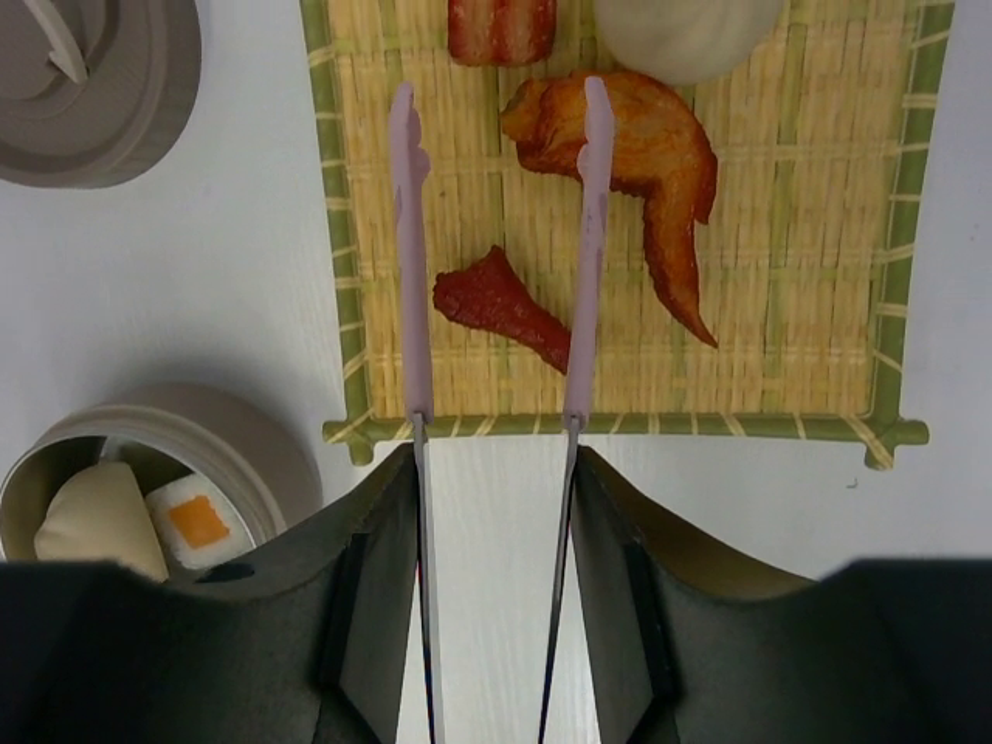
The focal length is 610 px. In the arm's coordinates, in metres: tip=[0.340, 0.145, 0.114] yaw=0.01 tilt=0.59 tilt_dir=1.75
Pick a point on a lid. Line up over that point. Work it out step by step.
Lid: at (98, 73)
Spot straight below the gripper: (526, 358)
Error right in the picture ≈ -0.154 m
Error up in the picture ≈ 0.108 m
Picture right, in the arm's axes = (cos(yaw), sin(yaw)) = (cos(0.01), sin(0.01)) = (1.000, 0.010)
Picture up, in the arm's axes = (-sin(yaw), cos(yaw)) = (-0.010, 1.000)
Move = error right × picture right + error up × picture up = -0.154 × (1.000, 0.010) + 0.108 × (-0.010, 1.000) = (-0.155, 0.106) m
Target = tip + move = (0.340, 0.145) + (-0.155, 0.106) = (0.185, 0.251) m
Distance to move = √((-0.155)² + 0.106²) = 0.188 m
Lined up before moving (within 0.02 m)? 0.188 ≥ 0.02, so no
